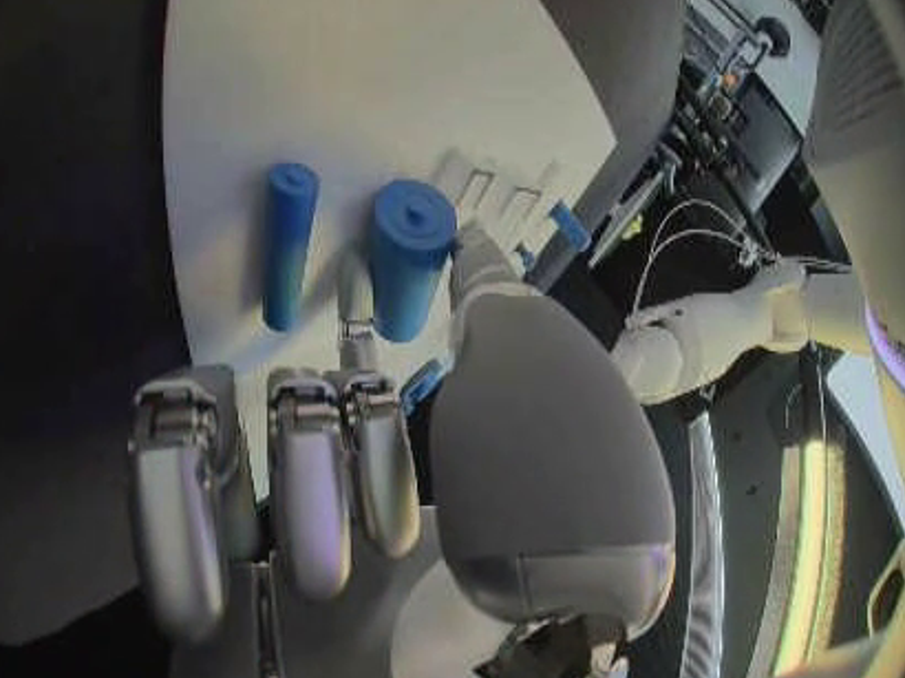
Depth reading at the slimmer blue cylinder at column 288, row 246, in cm? 7.9 centimeters
Before I go further, how long is the slimmer blue cylinder at column 288, row 246, in cm? 4.9 centimeters
